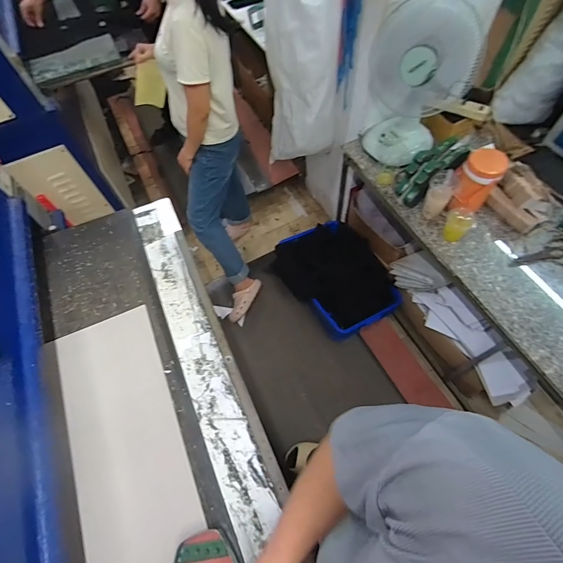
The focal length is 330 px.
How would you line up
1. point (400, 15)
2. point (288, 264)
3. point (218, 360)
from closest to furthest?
point (218, 360) → point (400, 15) → point (288, 264)

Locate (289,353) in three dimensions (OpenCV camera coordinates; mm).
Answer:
(38, 340, 1563)

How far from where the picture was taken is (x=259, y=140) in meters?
2.563

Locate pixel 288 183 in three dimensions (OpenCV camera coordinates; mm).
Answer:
(53, -697, 2363)

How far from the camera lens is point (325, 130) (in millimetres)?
1552

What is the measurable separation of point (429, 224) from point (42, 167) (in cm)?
165.0

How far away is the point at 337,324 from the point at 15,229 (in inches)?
49.26

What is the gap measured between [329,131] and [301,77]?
0.351 metres

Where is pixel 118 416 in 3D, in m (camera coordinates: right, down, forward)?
(-0.322, 0.267, 0.652)

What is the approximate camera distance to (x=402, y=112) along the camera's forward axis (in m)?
1.378

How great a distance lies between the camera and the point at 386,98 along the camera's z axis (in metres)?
1.303

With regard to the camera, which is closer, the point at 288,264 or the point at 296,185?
the point at 288,264

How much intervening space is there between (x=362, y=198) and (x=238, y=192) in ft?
2.411

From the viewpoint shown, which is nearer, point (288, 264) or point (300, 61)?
point (300, 61)

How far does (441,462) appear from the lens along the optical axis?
235 mm

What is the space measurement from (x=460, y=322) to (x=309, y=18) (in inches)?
49.51

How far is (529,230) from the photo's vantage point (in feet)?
3.922

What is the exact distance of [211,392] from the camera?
73.5cm

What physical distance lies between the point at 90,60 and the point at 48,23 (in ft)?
1.315

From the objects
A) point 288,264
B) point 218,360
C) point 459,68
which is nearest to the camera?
point 218,360

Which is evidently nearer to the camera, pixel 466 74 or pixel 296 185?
pixel 466 74

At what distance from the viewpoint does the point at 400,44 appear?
1128 mm

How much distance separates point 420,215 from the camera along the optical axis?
1.262 m
